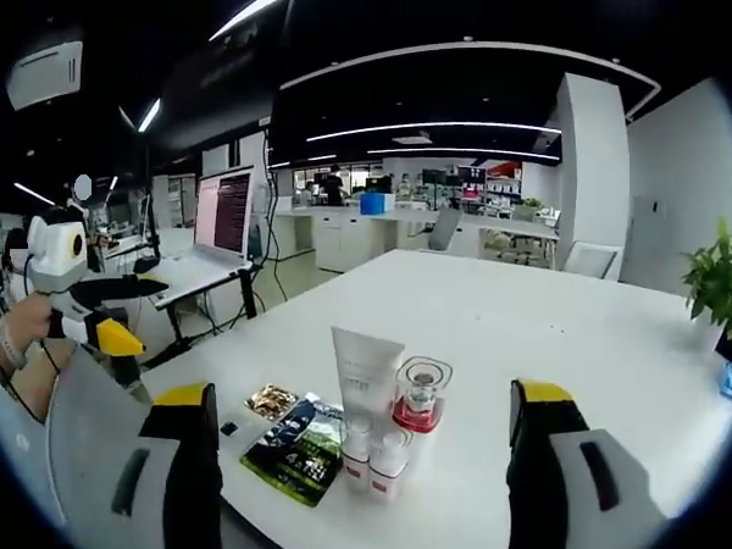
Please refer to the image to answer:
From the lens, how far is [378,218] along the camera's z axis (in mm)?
2705

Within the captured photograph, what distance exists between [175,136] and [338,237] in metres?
2.567

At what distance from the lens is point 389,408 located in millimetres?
190

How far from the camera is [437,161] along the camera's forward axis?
4.989 metres

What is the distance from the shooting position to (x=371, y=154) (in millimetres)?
5221

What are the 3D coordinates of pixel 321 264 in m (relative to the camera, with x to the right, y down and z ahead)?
(-0.587, -0.136, 3.360)

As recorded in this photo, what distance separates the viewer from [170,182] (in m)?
3.865

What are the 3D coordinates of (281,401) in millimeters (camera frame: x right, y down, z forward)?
(-127, 192, 338)

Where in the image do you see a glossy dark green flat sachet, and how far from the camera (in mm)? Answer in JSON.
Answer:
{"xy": [298, 445], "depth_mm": 260}

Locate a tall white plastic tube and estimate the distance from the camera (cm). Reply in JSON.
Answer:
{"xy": [364, 371], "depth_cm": 19.2}

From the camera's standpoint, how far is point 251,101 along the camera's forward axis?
0.373 meters

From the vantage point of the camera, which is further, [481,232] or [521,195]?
[521,195]

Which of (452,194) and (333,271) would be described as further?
(452,194)

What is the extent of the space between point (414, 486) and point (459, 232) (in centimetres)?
226.8

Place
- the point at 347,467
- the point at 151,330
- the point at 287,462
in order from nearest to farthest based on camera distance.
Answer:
1. the point at 347,467
2. the point at 287,462
3. the point at 151,330

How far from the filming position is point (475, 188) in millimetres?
4498

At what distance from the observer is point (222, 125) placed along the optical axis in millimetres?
412

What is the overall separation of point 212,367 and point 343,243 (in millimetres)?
2695

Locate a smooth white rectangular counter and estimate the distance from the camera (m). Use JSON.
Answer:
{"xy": [549, 332], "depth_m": 0.476}

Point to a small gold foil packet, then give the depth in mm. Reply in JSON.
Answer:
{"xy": [270, 400], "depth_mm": 337}

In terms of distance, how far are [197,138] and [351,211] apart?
2.754 meters
